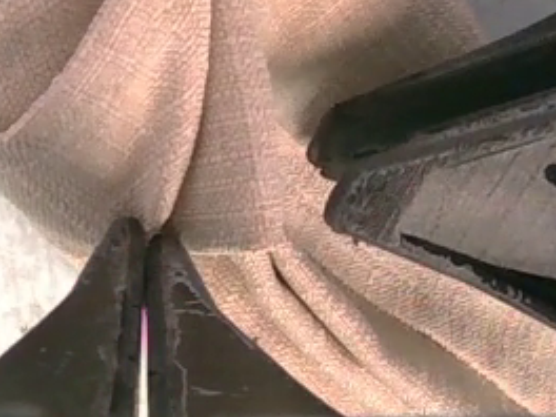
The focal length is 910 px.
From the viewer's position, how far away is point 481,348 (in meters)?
0.217

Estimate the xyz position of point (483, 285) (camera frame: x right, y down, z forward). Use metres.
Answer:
(0.034, 0.013, 0.162)

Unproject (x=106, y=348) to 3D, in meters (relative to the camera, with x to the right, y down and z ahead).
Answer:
(-0.018, 0.015, 0.094)

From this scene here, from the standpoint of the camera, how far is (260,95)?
5.43 inches

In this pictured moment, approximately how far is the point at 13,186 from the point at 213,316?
49mm

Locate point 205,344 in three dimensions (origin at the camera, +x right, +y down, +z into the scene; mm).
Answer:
(-8, 14, 96)

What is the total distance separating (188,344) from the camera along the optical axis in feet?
0.315

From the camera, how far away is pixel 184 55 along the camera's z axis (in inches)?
5.29

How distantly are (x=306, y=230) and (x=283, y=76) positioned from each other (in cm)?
3.4

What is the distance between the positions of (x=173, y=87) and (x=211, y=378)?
5.9 centimetres

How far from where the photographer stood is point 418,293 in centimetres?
20.0

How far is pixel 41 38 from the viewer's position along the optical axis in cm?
13.1

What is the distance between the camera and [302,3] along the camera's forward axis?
154mm

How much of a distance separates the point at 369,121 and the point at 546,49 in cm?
3.3

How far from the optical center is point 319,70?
6.51 inches

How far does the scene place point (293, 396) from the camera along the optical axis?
8.6cm

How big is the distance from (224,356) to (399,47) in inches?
3.64
